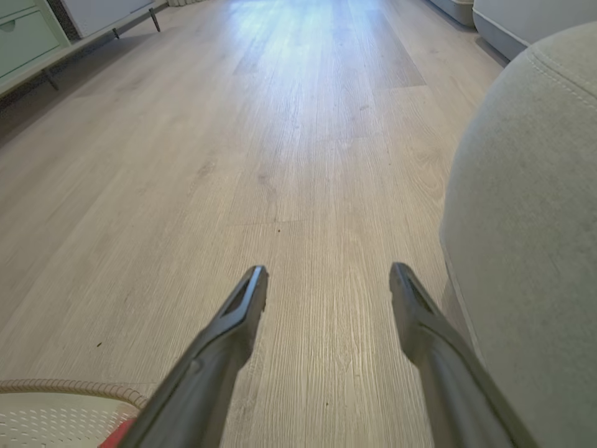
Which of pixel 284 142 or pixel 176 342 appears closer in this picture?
pixel 176 342

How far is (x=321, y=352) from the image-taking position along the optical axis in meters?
0.434

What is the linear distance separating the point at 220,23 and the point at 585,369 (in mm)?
2604

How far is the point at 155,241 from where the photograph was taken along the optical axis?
66.8 cm

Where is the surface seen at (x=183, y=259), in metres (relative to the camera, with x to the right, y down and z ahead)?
(-0.222, 0.069, 0.617)

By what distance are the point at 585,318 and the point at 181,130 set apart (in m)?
1.093

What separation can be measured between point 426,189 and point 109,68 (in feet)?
6.260

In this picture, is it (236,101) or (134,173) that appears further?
(236,101)

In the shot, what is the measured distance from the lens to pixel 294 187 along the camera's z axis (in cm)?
71.7

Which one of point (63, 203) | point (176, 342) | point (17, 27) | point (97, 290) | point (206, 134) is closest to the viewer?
point (176, 342)

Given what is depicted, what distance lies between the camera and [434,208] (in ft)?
1.923

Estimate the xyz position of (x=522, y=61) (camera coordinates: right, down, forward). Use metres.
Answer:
(0.191, -0.139, 0.243)

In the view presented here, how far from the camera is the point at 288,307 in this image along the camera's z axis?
1.627ft

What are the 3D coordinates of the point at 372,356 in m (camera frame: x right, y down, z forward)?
(0.101, 0.182, 0.414)

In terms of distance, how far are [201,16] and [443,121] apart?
2457 mm

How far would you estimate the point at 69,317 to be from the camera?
56.5 centimetres

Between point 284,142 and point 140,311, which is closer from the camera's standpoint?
point 140,311

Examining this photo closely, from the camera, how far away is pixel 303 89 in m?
1.126

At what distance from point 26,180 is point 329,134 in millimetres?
917

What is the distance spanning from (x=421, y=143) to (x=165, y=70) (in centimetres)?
136.8

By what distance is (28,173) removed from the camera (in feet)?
3.272

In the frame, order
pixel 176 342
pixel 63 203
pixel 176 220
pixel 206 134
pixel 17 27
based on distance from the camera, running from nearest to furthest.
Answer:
pixel 176 342 → pixel 176 220 → pixel 63 203 → pixel 206 134 → pixel 17 27

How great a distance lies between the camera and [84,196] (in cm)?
84.4
